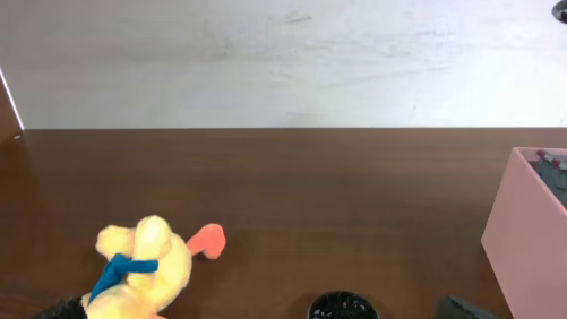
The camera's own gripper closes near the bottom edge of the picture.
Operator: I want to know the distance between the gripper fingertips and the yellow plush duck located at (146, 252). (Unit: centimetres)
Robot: ~20 cm
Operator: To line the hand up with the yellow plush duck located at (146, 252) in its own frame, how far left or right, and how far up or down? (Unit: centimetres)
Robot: left: 9 cm, down: 9 cm
